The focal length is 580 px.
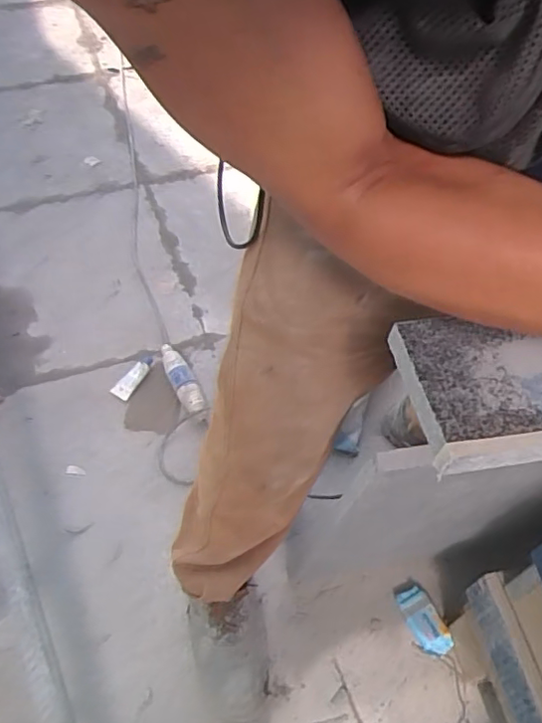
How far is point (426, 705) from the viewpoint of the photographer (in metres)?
0.897

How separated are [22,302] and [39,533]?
51.4 cm

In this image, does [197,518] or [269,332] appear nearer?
[269,332]

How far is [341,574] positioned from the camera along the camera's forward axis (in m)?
1.019

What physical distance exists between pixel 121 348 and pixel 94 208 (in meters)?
0.418

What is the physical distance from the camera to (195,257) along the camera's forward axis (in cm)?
140.5

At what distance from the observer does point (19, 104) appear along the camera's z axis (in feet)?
5.347

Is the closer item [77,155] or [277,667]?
[277,667]

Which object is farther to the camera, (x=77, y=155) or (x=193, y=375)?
(x=77, y=155)

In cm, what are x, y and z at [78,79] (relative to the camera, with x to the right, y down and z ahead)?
(-57.3, -83.5, 173.6)

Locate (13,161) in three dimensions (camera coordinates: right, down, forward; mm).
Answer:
(-654, -506, 1473)

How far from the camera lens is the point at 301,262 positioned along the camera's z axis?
18.64 inches

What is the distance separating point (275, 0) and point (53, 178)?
55.48 inches

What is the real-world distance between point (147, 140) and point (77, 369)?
2.498 ft

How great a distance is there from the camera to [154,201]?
4.863 ft

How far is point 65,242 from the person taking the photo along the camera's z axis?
1.348 metres

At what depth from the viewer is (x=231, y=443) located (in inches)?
25.22

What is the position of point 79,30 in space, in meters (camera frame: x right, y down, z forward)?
(-0.600, -1.031, 1.834)

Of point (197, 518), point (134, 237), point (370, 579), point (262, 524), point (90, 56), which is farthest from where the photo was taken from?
point (90, 56)

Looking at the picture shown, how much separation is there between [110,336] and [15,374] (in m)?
0.215

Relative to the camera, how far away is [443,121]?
0.974 feet

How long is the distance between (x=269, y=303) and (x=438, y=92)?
244mm

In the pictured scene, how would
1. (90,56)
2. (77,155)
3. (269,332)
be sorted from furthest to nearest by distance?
(90,56) → (77,155) → (269,332)
